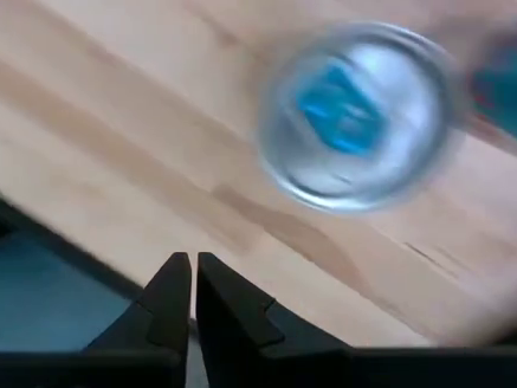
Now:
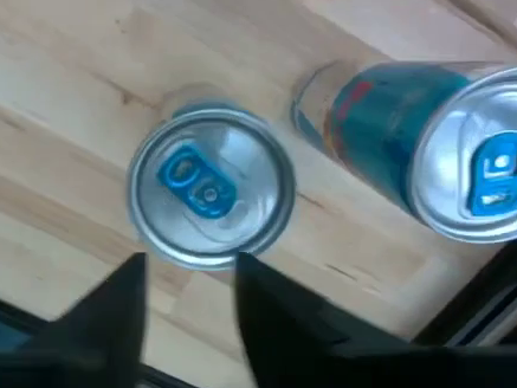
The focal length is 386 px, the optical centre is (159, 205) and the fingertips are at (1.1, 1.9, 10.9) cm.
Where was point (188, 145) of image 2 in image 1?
[340, 67]
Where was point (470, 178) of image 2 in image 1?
out of view
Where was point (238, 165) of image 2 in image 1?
[391, 96]
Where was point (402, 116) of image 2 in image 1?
out of view
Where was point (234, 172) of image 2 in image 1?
[385, 104]
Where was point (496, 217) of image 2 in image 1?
out of view
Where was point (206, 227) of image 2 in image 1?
[333, 162]
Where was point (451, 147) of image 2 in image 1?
out of view
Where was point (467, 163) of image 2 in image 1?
out of view
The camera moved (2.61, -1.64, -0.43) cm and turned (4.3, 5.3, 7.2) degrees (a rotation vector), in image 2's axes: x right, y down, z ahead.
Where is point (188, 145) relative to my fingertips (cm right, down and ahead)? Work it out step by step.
Match in image 1: (340, 67)
Lens distortion: small
Corrected for the turn = (340, 67) rotated by (-4.3, -5.3, -7.2) degrees = (279, 85)
Parallax in x = 279 - 188 = 91 px
Pixels from centre = 279 - 159 = 120 px
Depth = (focal length * move right - pixels from centre * move ahead) / parallax = (386 * 2.61 - 120 * (-0.43)) / 91 = (1007.46 - (-51.6)) / 91 = 1059.06 / 91 = 11.6 cm
Right of the camera = (x - centre x) * depth / focal length = (188 - 159) * 11.6 / 386 = 0.9 cm
Down from the camera = (y - centre y) * depth / focal length = (145 - 205) * 11.6 / 386 = -1.8 cm
Offset = (right, down, depth) - fingertips = (0.9, -1.8, 11.6) - (1.1, 1.9, 10.9) = (-0.2, -3.7, 0.7) cm
Between the fingers? no
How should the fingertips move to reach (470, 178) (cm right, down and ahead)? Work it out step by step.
Match in image 1: out of view, so can't triangulate
Depth ~ 11.1 cm
Right of the camera ~ 9.1 cm
Down from the camera ~ -0.8 cm
Offset = (right, down, depth) - fingertips = (9.1, -0.8, 11.1) - (1.1, 1.9, 10.9) = (8.0, -2.7, 0.2) cm
Between the fingers? no
